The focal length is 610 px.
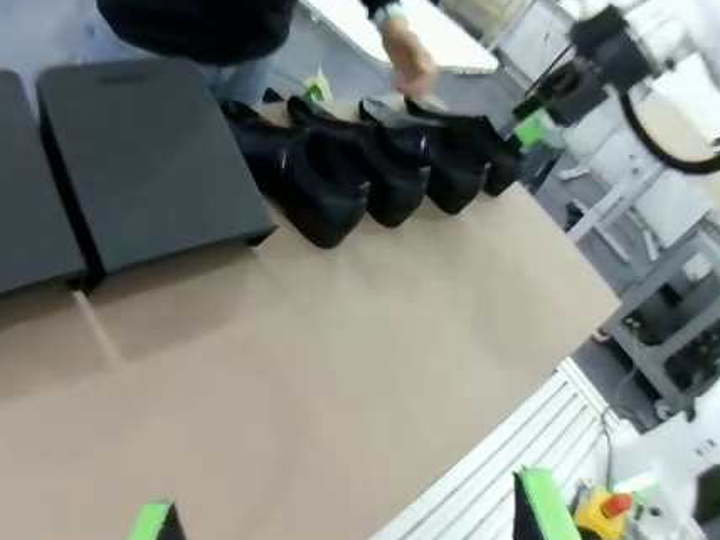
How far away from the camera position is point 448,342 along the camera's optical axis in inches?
31.55

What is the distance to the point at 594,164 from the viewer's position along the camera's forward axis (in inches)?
141.65

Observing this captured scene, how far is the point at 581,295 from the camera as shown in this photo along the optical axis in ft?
3.488

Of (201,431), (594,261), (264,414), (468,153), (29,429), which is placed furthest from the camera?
(594,261)

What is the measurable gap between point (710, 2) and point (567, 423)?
0.758 meters

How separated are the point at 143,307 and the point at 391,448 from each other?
11.98 inches

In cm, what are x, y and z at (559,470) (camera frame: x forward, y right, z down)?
(94.9, 33.7, 33.0)

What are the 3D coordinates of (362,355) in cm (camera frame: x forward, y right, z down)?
(71.1, 0.3, 10.0)

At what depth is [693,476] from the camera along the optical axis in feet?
2.938

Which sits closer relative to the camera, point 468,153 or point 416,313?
point 416,313

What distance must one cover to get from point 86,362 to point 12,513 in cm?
16.5

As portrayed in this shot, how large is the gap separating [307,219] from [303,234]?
0.026 m

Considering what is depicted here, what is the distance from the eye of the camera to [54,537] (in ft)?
1.357

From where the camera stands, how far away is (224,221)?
2.111ft

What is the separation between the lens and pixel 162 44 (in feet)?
2.842

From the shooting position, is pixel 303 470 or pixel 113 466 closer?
pixel 113 466

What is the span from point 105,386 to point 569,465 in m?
0.779

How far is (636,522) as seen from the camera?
906mm

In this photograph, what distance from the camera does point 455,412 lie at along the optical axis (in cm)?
72.5

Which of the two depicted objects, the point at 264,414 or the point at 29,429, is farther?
the point at 264,414

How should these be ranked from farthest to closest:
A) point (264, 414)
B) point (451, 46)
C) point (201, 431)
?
point (451, 46), point (264, 414), point (201, 431)

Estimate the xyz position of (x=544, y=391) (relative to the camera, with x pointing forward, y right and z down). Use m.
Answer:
(1.060, 0.336, 0.215)

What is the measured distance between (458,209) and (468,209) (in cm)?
4.8
